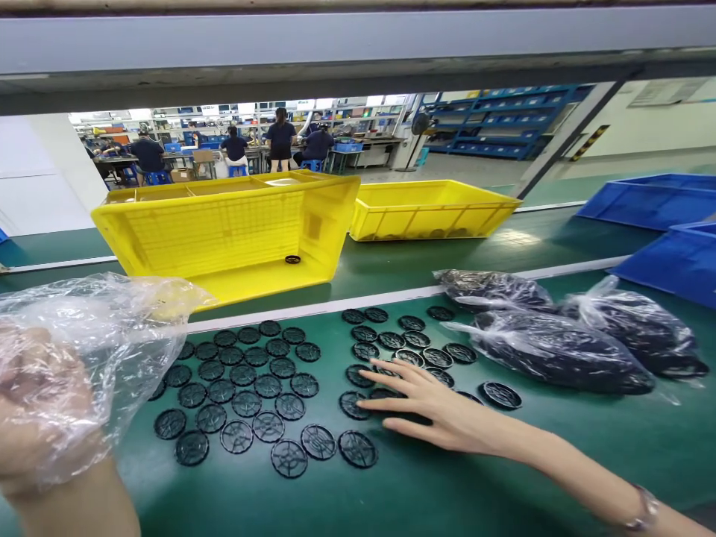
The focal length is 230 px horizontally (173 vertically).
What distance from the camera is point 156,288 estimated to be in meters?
0.250

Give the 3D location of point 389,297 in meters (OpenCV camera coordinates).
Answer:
(0.069, 0.094, 0.680)

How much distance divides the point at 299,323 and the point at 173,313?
33.6 cm

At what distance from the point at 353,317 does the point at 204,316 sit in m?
0.334

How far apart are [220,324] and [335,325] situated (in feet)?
0.804

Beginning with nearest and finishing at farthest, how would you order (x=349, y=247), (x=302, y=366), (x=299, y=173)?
(x=302, y=366)
(x=299, y=173)
(x=349, y=247)

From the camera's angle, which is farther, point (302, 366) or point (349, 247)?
point (349, 247)

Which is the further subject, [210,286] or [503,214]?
[503,214]

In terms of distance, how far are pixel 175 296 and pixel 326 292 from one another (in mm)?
427

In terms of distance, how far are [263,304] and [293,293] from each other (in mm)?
88

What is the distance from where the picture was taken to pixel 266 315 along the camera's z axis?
1.618ft

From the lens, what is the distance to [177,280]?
0.967ft

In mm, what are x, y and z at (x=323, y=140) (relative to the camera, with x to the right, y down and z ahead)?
(-494, -2730, 3954)

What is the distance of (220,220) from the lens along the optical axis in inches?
19.58

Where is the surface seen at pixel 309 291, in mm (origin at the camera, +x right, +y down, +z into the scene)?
(-116, 81, 637)

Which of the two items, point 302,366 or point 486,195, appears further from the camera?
point 486,195

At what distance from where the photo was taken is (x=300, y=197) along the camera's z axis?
1.975ft

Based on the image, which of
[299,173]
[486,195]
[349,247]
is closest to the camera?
[299,173]

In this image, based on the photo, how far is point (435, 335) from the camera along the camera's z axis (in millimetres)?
594

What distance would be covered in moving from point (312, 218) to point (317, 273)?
0.197 m

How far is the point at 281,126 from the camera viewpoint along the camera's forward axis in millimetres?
3299

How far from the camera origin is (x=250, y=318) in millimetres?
472

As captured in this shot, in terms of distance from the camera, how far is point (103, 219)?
226 mm
